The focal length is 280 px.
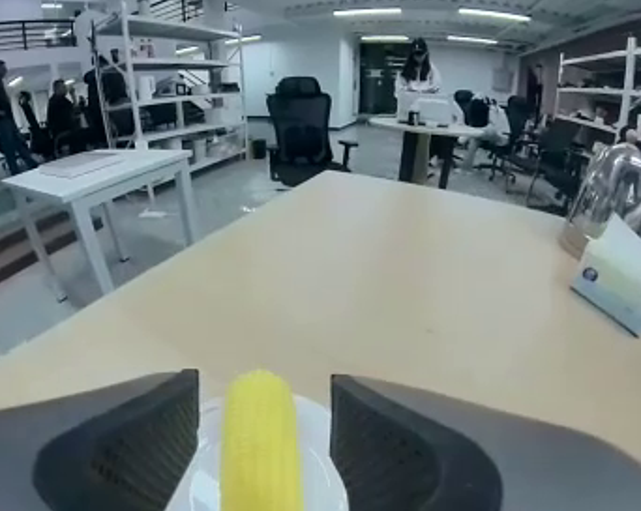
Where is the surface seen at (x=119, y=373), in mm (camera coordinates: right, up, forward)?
(-190, -120, 223)

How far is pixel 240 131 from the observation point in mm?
3874

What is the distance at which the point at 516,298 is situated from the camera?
1.179ft

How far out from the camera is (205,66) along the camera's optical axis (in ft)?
9.77

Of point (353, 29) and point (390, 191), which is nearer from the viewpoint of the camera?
point (390, 191)

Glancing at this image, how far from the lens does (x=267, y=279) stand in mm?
376

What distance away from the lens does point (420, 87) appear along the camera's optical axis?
2461mm

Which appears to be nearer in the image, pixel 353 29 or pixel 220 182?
pixel 220 182

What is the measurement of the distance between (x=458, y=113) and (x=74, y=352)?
184.90 inches

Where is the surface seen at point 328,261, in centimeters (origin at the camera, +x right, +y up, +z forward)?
(1.3, -0.8, 42.2)

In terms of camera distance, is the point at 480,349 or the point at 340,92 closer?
the point at 480,349

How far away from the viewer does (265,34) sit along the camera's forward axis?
5.26 m

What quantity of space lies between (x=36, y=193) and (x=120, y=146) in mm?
2452

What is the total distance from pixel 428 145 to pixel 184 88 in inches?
112.36

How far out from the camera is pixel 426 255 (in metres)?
0.45

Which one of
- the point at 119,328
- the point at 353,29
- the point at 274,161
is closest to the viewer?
the point at 119,328

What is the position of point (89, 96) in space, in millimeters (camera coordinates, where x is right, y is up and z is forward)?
(-2604, 1837, 2280)

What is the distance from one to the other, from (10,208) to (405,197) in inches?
138.83

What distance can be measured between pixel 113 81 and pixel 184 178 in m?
2.65

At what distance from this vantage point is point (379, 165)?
3729 millimetres

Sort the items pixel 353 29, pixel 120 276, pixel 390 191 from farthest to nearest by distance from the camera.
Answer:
pixel 353 29 → pixel 120 276 → pixel 390 191

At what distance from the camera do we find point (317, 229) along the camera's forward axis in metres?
0.51

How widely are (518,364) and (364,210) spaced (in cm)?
39.6
